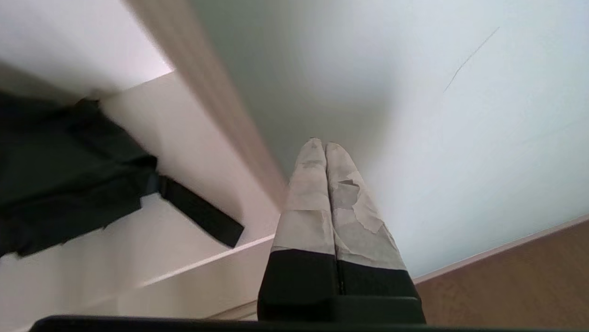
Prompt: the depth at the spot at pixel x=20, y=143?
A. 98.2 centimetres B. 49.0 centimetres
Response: B.

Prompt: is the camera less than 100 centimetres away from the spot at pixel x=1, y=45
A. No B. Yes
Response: B.

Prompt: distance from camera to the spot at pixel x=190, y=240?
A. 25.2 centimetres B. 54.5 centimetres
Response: B.

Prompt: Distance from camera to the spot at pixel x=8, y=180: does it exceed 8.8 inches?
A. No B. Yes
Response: B.

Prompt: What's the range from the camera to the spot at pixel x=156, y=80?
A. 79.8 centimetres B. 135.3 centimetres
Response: A.

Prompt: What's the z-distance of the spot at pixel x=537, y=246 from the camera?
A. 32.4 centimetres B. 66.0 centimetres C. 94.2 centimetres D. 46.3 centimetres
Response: C.

